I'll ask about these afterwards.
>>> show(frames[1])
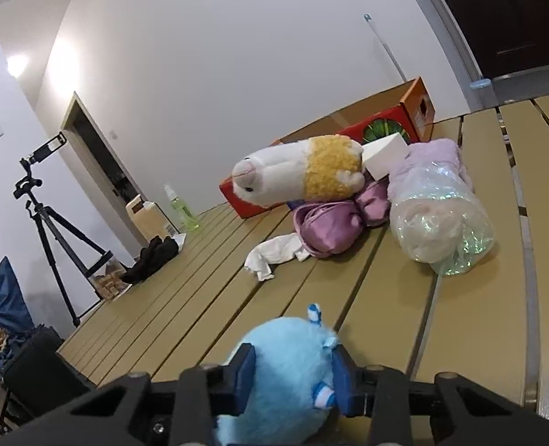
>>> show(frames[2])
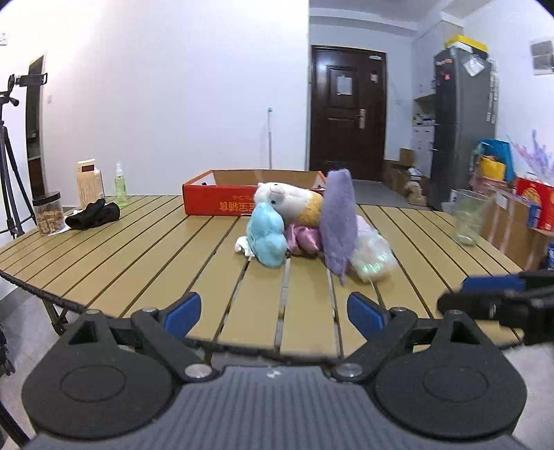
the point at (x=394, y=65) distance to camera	3.21 metres
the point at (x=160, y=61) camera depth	1.59 metres
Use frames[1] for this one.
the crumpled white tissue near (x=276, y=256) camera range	0.34 metres
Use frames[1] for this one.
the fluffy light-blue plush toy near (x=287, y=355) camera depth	0.13 metres
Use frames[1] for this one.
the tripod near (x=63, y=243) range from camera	1.06 metres
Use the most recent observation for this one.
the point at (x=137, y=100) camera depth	1.73 metres
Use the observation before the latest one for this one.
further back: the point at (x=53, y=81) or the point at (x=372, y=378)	The point at (x=53, y=81)
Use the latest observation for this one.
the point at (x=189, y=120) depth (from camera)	1.75 metres
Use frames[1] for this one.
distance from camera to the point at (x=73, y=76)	2.83 metres
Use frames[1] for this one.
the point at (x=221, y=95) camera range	2.10 metres
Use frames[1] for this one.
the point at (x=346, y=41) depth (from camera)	1.49 metres
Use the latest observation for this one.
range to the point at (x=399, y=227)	0.54 metres
